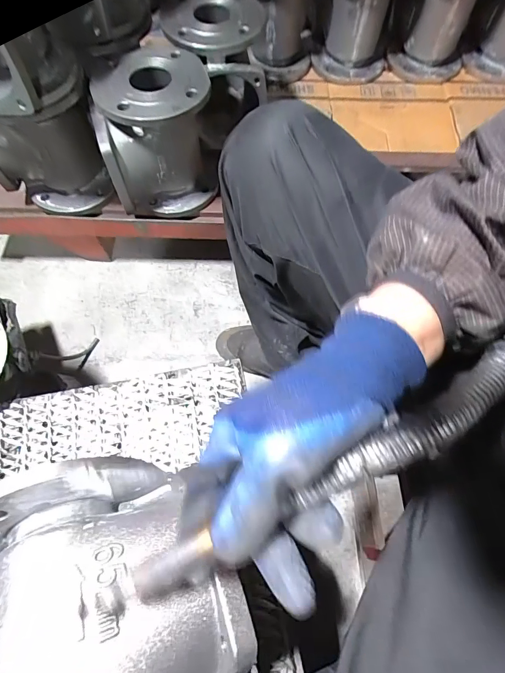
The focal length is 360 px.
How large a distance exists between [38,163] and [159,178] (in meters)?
0.201

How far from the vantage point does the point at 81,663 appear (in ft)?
0.724

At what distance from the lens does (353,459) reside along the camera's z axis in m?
0.191

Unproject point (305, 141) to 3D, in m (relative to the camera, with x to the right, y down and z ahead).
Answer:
(0.045, -0.168, 0.311)

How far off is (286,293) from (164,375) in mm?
197

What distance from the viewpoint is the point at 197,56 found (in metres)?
0.587

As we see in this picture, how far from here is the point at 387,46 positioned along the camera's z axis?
88.5 centimetres

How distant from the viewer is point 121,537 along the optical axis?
0.272 metres

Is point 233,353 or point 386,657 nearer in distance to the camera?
point 386,657

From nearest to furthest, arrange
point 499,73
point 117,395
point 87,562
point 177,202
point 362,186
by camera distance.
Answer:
point 87,562 → point 362,186 → point 117,395 → point 177,202 → point 499,73

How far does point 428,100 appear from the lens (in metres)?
0.845

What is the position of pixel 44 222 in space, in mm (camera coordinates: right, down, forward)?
(-374, -204, 651)

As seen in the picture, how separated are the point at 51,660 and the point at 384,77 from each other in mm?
1130

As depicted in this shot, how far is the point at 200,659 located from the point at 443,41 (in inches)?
44.28

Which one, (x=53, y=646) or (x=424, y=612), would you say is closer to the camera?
(x=53, y=646)

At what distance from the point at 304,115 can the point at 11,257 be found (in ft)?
2.491

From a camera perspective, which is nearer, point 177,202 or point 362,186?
point 362,186

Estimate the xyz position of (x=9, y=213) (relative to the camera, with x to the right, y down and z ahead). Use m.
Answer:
(-0.470, -0.237, 0.699)

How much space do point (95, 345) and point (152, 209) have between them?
28.5 centimetres

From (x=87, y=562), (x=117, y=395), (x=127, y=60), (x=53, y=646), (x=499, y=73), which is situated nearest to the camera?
(x=53, y=646)

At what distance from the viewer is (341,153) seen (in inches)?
12.40

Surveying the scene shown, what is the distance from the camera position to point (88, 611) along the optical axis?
237mm

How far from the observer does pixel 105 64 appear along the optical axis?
55.2 centimetres
